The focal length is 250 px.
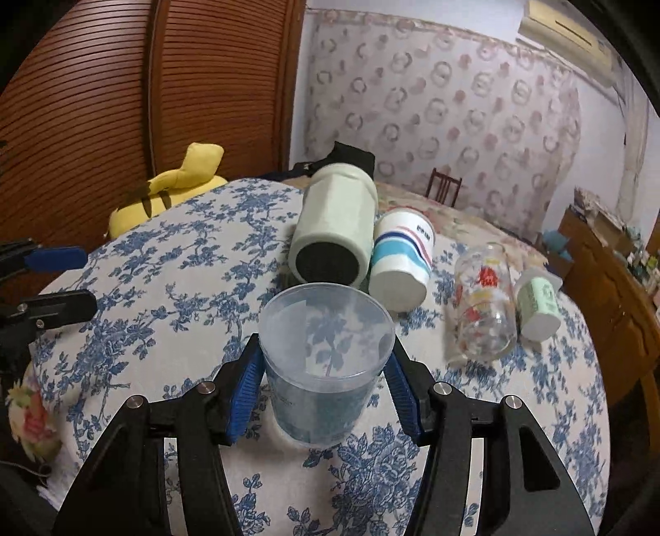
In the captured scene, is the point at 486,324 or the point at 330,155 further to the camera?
the point at 330,155

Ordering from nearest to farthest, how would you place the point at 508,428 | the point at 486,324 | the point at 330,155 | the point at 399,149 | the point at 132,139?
the point at 508,428, the point at 486,324, the point at 132,139, the point at 330,155, the point at 399,149

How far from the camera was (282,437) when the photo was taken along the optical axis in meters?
0.130

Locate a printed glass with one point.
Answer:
(486, 305)

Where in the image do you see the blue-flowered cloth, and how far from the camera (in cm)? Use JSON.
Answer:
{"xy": [164, 313], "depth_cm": 19.0}

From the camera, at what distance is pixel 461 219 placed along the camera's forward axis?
114.0cm

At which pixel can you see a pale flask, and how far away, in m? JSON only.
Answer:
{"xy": [333, 227], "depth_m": 0.197}

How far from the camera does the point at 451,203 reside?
180.0 centimetres

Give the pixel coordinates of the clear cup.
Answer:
(326, 362)

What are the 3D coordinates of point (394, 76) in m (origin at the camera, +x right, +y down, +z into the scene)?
(0.543, -1.502, 1.453)

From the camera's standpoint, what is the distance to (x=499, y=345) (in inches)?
6.54

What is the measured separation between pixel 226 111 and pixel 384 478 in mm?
1131

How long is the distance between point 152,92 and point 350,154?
963mm

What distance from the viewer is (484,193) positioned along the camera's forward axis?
1621 millimetres

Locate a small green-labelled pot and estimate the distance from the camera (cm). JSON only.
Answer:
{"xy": [538, 305], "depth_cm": 18.9}

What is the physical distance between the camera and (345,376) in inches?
3.27

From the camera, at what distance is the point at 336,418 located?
9.7cm

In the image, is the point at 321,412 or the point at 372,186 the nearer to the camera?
the point at 321,412

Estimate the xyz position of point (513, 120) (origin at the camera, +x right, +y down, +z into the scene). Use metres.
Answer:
(1.389, -1.116, 1.206)

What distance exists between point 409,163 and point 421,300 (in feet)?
6.314

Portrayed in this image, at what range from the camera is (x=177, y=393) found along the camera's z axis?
0.139 meters

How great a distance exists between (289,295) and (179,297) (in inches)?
5.86
